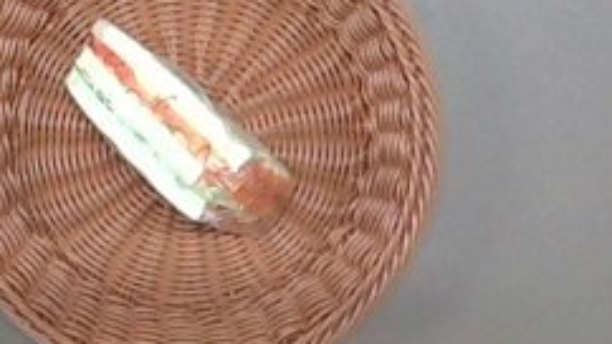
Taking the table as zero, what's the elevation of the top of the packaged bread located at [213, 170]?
13.2 centimeters.
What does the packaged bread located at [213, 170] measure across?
5.3 centimeters.
